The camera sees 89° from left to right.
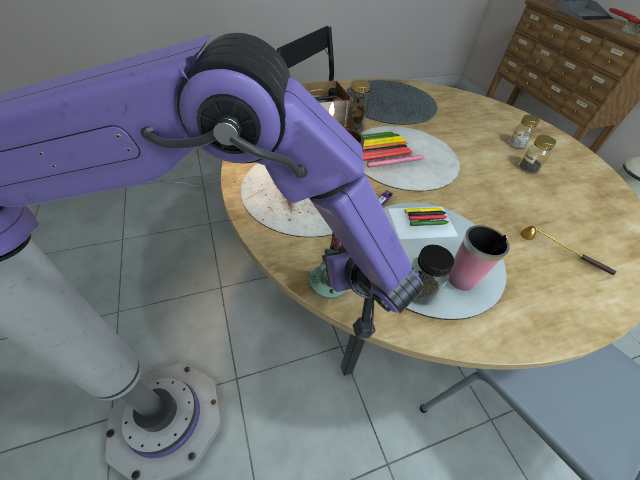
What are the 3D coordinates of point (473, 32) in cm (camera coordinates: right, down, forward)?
(136.9, -185.1, 290.7)

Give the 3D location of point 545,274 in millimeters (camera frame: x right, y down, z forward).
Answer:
(507, 78, 732)

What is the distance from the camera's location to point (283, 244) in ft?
2.428

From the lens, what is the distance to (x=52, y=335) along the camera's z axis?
1.786 feet

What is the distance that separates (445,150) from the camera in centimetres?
103.9

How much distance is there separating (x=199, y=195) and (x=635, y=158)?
2480 mm

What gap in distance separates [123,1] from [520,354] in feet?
8.817

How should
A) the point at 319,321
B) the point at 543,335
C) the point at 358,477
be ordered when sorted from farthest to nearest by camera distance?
1. the point at 319,321
2. the point at 358,477
3. the point at 543,335

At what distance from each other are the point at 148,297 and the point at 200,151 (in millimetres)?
1149

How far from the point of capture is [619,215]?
2.910ft

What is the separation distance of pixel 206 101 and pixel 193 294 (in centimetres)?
143.6

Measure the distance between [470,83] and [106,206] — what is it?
3180 millimetres

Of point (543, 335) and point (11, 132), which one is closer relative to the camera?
point (11, 132)

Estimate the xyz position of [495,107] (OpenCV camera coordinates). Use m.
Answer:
(0.687, -0.519, 1.276)

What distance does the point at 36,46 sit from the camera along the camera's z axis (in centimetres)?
201.6

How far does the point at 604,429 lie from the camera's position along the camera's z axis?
0.786 metres

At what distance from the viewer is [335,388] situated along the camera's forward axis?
1.258m

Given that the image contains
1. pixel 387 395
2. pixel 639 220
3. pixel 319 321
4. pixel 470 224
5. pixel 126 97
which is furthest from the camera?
pixel 319 321

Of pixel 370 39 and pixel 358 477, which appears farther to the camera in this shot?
pixel 370 39

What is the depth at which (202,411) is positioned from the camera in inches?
44.66

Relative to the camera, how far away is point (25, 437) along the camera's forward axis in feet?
3.574

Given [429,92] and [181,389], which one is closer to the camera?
[181,389]

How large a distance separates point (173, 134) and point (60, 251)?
1.814 m
